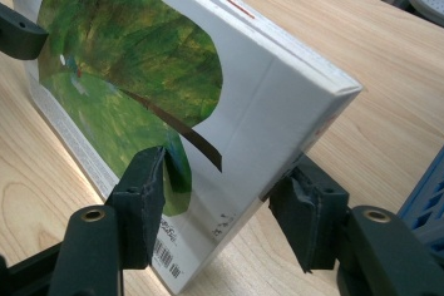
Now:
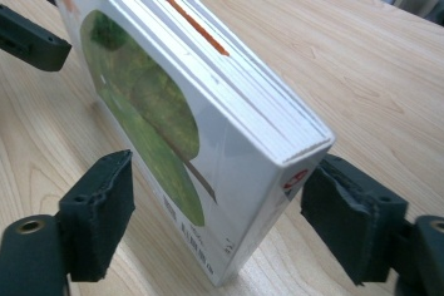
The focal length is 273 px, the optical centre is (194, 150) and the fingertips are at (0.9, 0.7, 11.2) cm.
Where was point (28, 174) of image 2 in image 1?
out of view
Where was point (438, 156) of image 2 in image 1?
[398, 130]
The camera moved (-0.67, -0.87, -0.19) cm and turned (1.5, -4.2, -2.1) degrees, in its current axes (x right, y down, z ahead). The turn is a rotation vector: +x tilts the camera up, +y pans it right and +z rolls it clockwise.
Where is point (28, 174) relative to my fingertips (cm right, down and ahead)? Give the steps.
Same point in image 1: out of view, so can't triangulate
Depth by eye ~ 19.3 cm
Right of the camera ~ -11.9 cm
Down from the camera ~ 1.8 cm
From the fingertips = (right, down, depth) - fingertips = (-11.9, 1.8, 19.3) - (0.9, 0.7, 11.2) = (-12.8, 1.1, 8.1) cm
Between the fingers? no
